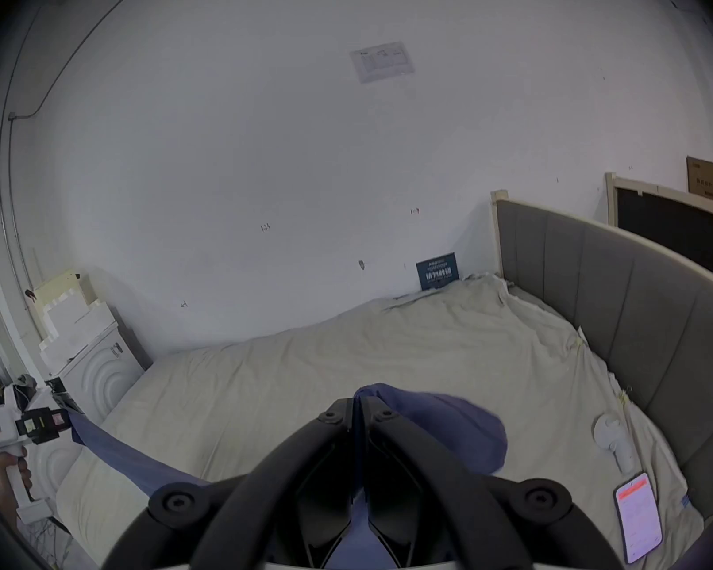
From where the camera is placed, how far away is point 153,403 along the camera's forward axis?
80.1cm

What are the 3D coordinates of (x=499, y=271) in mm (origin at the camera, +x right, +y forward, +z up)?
(639, 1008, 64)

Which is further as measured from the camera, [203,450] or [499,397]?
[203,450]

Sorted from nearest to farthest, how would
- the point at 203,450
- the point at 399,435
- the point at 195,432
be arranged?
the point at 399,435 < the point at 203,450 < the point at 195,432

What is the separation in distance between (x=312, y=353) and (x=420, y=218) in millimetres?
671

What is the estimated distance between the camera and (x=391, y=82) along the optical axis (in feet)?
2.505

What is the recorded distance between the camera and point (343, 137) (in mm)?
860

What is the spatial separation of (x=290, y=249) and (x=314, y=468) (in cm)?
103.3

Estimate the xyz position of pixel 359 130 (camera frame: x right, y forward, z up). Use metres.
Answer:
(0.008, 0.848, 0.591)

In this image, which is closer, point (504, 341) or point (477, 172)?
point (504, 341)

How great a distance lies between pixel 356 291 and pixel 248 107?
92.4 centimetres

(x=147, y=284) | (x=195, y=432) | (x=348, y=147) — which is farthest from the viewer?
(x=147, y=284)

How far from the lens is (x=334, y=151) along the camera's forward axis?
88.2cm

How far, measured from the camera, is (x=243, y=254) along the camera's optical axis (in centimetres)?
104.7

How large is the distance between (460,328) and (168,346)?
1.633m

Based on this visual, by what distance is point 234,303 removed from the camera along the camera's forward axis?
1.138 meters

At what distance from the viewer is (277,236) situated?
3.335ft

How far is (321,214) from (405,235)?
34.8cm

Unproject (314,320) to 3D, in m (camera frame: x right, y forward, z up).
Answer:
(-0.197, 1.159, -0.165)

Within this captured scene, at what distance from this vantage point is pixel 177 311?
1176mm

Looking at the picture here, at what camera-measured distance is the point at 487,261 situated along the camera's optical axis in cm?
102.9

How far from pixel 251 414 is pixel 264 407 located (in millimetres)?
48

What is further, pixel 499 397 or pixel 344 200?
pixel 344 200
